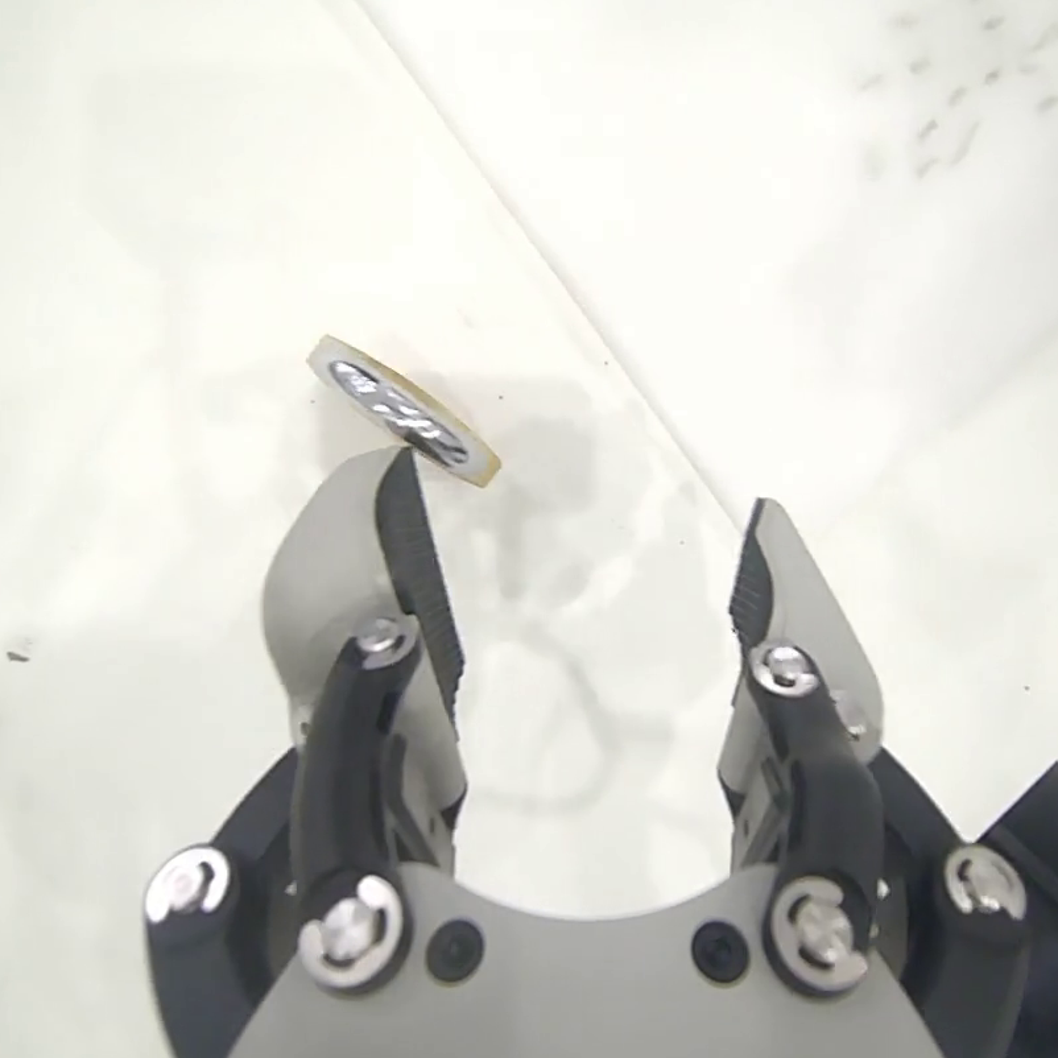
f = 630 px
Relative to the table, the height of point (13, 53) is 0 centimeters.
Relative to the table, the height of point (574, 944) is 12 centimeters.
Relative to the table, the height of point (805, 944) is 13 centimeters.
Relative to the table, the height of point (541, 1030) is 13 centimeters.
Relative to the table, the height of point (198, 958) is 11 centimeters.
